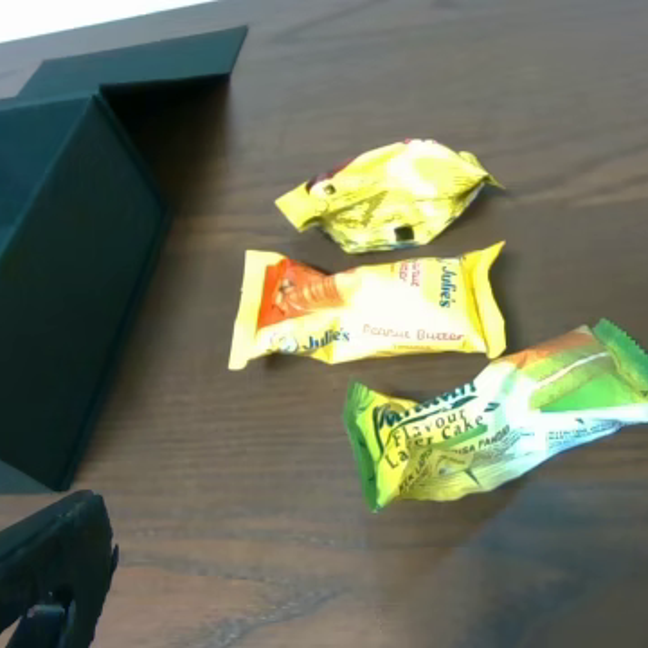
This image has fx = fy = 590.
Query: From the point of view of a person staring straight into this camera, is the green packet near column 560, row 393 toward their right or left?
A) right B) left
Result: B
Query: One person says the yellow snack packet near column 404, row 306 is left of the green packet near column 560, row 393 in the camera view; another says right. Which word did the mistaken person use: right or left?
A) left B) right
Result: B
